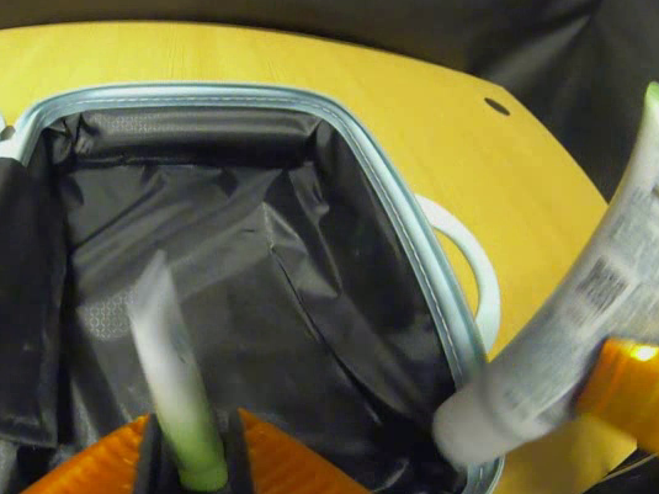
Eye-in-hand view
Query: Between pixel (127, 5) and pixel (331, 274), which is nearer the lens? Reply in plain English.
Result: Going with pixel (331, 274).
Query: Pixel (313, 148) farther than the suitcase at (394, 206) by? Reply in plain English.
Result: It's 5.4 cm deeper.
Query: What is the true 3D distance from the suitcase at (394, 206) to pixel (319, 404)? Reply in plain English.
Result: Straight line: 13.3 cm.
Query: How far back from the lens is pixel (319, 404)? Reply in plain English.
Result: About 19.8 cm from the camera.
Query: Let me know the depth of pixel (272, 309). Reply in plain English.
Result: Looks like 22.6 cm.
